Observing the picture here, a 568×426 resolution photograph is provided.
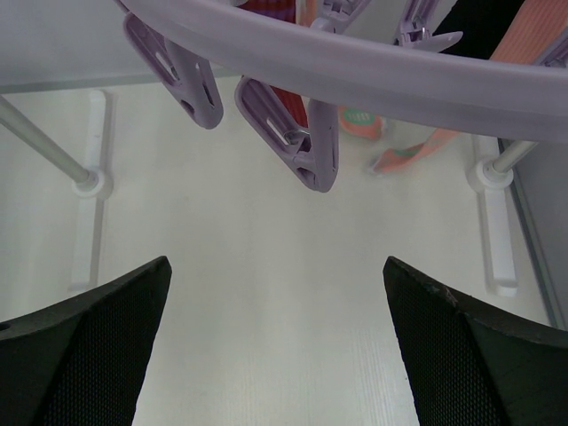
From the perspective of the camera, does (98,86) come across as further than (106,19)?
Yes

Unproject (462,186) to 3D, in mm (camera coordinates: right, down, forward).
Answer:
(289, -47, 558)

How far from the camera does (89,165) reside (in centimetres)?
57.3

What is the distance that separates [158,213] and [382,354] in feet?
1.31

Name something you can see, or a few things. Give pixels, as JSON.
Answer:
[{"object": "salmon sock", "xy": [532, 39]}, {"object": "dark sock", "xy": [470, 18]}]

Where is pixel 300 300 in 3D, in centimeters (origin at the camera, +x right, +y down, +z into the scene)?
(2.4, 12.2, 50.6)

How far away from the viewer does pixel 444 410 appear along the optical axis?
0.309 feet

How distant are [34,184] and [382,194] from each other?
1.928 feet

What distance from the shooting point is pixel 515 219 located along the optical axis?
533 millimetres

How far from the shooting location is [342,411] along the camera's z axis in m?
0.45

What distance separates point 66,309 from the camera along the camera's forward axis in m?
0.09

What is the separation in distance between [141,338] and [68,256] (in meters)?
0.51

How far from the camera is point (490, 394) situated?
0.07 metres

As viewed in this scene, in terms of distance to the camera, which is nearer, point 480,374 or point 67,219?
point 480,374

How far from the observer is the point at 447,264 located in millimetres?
516

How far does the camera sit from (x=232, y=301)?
1.669 feet

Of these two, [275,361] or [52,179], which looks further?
[52,179]

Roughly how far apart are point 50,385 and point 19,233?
0.62 m
